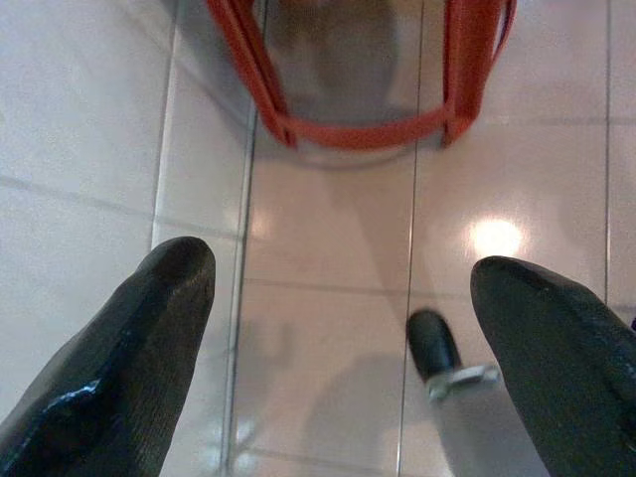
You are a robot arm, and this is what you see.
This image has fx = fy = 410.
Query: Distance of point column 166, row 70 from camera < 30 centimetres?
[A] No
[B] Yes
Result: [A]
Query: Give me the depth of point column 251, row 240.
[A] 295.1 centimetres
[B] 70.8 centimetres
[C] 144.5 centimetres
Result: [B]
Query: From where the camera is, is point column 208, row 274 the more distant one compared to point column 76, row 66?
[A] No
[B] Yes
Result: [A]
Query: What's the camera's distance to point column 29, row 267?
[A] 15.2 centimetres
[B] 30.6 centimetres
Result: [B]
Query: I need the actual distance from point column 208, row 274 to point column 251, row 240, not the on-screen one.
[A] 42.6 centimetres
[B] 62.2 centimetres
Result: [B]
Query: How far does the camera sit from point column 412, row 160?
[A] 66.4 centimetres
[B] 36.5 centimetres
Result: [A]
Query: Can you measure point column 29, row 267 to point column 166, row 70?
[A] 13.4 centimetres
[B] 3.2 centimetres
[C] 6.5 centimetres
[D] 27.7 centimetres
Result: [D]
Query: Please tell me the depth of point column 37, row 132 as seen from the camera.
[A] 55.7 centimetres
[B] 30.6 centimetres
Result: [B]
